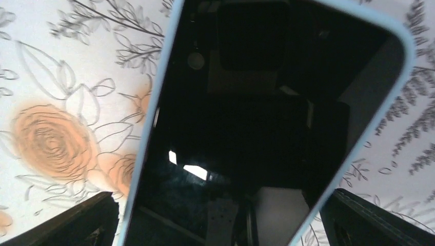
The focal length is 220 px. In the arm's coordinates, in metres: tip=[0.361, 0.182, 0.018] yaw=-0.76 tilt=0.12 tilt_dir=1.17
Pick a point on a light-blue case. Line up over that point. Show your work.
Light-blue case: at (406, 48)
Spot straight below the gripper: (223, 199)
Gap right in the picture ≈ 0.060 m
Gap up in the picture ≈ 0.061 m
Picture right, in the arm's axes = (cos(yaw), sin(yaw)) = (cos(-0.76), sin(-0.76)) = (0.725, -0.689)
Picture up, in the arm's axes = (-sin(yaw), cos(yaw)) = (0.689, 0.725)
Move = gap right · picture right + gap up · picture up = 0.060 · (0.725, -0.689) + 0.061 · (0.689, 0.725) = (0.086, 0.003) m
Target = tip + move = (0.361, 0.182) + (0.086, 0.003) = (0.447, 0.185) m
Distance to move = √(0.086² + 0.003²) = 0.086 m
Lined up before the move (within 0.02 m)? 0.086 ≥ 0.02, so no
